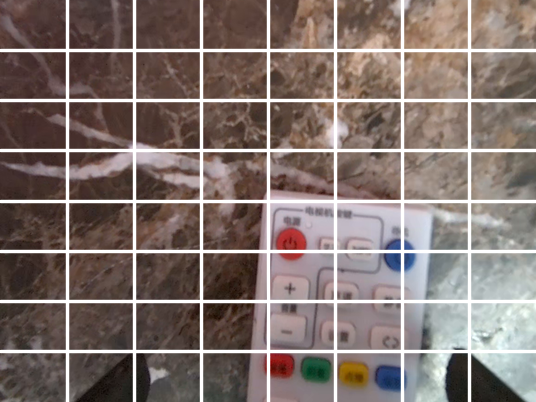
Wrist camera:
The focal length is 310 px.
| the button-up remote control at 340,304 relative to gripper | 0.014 metres right; 0.020 metres up; 0.004 metres forward |
